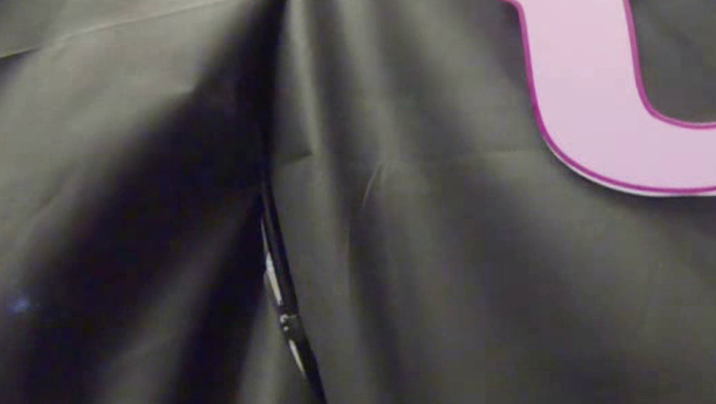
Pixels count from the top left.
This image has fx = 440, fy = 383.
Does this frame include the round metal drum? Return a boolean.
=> false
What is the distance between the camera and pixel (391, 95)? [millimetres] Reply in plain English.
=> About 443 mm from the camera.
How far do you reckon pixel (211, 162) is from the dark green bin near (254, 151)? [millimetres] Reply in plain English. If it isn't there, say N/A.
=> N/A
